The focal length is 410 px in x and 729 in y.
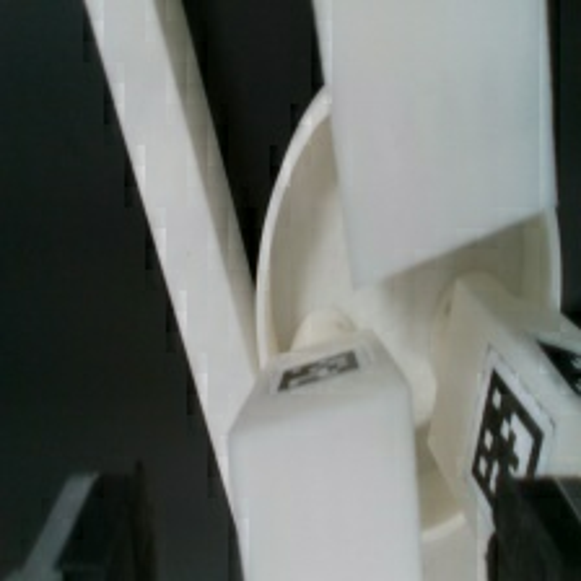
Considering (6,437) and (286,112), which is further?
(6,437)

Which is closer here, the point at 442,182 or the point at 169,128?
the point at 442,182

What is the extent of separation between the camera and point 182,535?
0.193 meters

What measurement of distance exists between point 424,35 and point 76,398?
0.571 ft

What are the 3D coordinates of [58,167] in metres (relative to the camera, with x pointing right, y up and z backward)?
(-0.095, 0.027, -0.165)

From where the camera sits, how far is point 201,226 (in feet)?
0.444

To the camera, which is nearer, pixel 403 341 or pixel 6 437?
pixel 403 341

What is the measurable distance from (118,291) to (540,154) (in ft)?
0.514

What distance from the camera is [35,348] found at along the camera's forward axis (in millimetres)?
180

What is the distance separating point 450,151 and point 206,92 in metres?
0.112

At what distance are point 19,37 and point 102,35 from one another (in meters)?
0.057

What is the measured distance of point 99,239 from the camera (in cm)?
17.0

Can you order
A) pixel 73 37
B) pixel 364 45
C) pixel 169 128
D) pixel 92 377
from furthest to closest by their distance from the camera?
pixel 92 377 → pixel 73 37 → pixel 169 128 → pixel 364 45

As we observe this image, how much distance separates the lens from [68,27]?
0.155 meters

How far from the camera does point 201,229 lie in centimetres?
13.5

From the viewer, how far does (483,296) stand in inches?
5.14

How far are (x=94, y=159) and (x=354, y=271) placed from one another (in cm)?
13.1

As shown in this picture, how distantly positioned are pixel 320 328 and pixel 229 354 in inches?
1.41

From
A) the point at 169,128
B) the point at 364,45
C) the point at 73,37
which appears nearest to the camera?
the point at 364,45

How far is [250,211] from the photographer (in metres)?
0.165

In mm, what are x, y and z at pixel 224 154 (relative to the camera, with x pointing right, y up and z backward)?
(-28, 29, -162)

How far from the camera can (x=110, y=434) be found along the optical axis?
186mm

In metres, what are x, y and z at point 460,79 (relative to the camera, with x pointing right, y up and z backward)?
(0.027, 0.019, -0.066)
